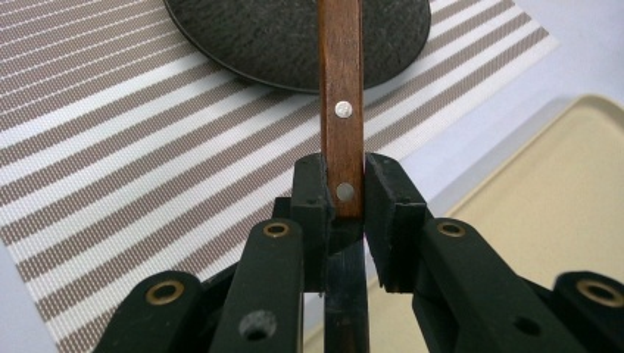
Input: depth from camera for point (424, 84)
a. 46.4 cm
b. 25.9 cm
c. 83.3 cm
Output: b
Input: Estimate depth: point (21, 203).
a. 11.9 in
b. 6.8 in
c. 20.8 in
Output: b
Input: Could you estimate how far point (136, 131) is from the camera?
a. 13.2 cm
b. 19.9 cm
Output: b
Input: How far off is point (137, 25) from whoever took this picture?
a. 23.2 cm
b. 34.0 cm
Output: a
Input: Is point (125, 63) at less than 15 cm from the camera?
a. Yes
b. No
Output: b
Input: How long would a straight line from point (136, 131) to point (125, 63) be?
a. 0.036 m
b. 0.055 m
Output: b
